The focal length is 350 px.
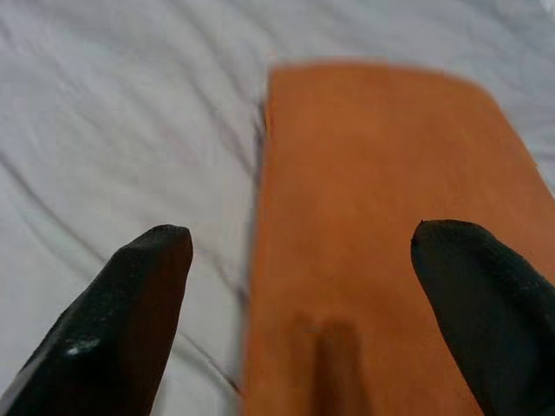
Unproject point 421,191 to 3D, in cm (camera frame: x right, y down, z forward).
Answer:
(8.4, -0.9, 20.8)

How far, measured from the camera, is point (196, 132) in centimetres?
34.4

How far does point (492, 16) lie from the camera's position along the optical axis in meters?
0.46

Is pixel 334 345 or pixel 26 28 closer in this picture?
pixel 334 345

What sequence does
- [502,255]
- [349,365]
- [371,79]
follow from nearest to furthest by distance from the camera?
[502,255] < [349,365] < [371,79]

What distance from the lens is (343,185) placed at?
0.22 m

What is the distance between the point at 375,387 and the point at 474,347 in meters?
0.08

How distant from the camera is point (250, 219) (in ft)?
0.97

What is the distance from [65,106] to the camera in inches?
13.66

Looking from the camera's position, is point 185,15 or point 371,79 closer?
point 371,79

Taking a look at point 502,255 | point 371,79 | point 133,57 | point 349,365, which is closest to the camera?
point 502,255

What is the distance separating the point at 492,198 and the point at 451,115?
79mm

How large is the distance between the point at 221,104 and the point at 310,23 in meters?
0.19

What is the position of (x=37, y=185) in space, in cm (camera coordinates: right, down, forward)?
(-20.8, -1.7, 29.8)

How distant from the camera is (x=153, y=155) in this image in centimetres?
32.5

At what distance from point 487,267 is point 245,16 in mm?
467

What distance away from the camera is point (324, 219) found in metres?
0.20

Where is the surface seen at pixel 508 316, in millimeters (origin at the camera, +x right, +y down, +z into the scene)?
(40, 20, 61)

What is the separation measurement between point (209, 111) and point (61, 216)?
168 millimetres

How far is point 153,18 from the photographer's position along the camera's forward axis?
0.43 m

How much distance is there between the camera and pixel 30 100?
34.7 cm

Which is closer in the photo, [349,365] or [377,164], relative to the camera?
[349,365]

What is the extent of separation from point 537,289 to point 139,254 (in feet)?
0.26
